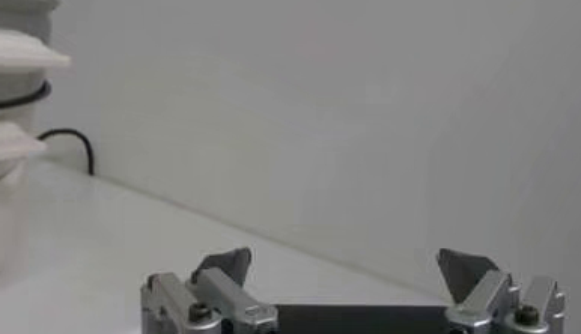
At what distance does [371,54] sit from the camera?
1.745 feet

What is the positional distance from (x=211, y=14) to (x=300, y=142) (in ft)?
0.61

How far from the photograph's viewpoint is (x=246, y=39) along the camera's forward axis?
0.58 meters

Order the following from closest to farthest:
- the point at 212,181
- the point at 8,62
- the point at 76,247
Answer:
1. the point at 8,62
2. the point at 76,247
3. the point at 212,181

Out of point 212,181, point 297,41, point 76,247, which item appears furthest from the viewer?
point 212,181

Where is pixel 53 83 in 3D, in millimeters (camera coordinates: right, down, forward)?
(-314, -112, 670)

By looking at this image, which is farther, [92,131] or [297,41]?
[92,131]

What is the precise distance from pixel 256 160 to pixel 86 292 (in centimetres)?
24.6

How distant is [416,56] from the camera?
51.7cm

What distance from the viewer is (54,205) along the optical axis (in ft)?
1.83

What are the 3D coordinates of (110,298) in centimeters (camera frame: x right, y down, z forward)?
(-14.6, 10.7, 41.7)

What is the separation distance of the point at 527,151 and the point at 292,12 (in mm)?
298

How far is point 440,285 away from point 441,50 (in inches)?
10.32

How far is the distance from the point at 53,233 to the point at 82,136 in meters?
0.20

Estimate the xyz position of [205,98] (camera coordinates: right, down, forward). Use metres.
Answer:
(-0.102, -0.084, 0.605)

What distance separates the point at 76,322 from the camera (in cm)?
37.7

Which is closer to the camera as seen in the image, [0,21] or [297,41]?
[0,21]

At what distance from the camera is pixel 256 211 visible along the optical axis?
61.0cm

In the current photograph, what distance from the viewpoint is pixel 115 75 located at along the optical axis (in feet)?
2.10

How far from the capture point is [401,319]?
0.533 feet

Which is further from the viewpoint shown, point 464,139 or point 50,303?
point 464,139

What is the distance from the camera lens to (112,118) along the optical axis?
2.138 ft

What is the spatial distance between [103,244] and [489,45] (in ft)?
1.44
